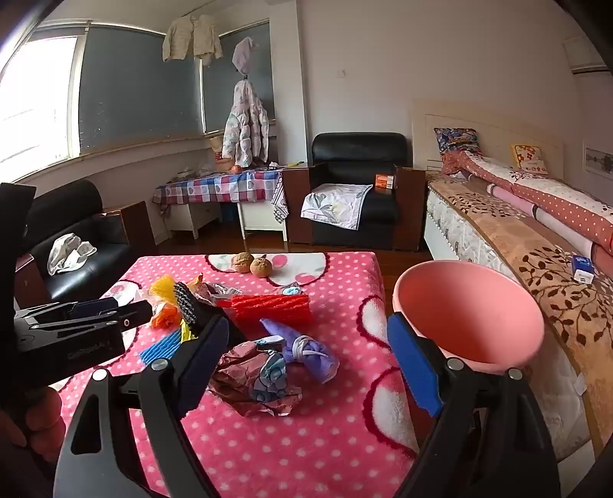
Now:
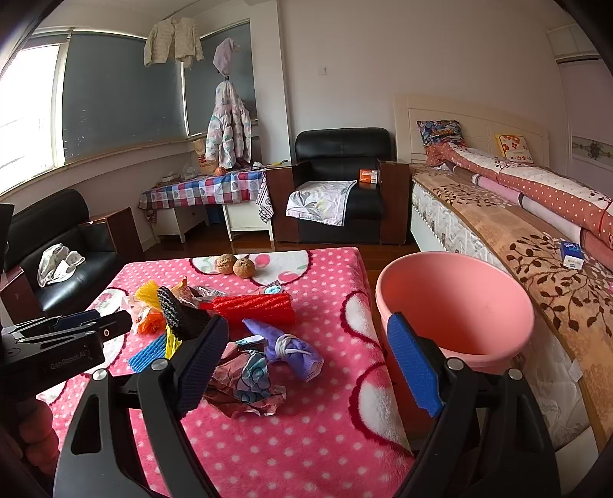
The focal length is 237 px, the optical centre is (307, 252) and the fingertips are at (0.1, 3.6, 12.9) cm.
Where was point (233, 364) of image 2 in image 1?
[251, 363]
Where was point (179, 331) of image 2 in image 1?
[196, 328]
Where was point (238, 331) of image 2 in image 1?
[255, 331]
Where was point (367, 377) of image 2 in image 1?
[382, 381]
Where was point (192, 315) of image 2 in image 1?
[208, 312]
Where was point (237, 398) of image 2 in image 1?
[252, 397]
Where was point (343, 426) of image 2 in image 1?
[356, 428]
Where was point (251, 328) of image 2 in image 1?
[269, 328]
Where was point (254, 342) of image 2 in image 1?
[273, 342]
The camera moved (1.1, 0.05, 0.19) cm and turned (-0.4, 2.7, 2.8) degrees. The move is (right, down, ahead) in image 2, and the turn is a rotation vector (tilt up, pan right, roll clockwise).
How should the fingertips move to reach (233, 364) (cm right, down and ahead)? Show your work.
In image 1: (251, 363)
Lens distortion: too large to triangulate
Depth ≈ 17.4 cm
Right of the camera ≈ -6.2 cm
Down from the camera ≈ 9.3 cm
From the fingertips = (right, down, depth) - fingertips = (-6.2, 9.3, 17.4) - (0.1, 3.6, 12.9) = (-6.3, 5.7, 4.5) cm
Would the fingertips close on that exact spot? no
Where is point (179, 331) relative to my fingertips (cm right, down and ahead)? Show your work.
In image 1: (196, 328)
Lens distortion: too large to triangulate
Depth ≈ 19.8 cm
Right of the camera ≈ -12.5 cm
Down from the camera ≈ 7.7 cm
From the fingertips = (right, down, depth) - fingertips = (-12.5, 7.7, 19.8) - (0.1, 3.6, 12.9) = (-12.6, 4.1, 6.9) cm
Would the fingertips close on that exact spot? no
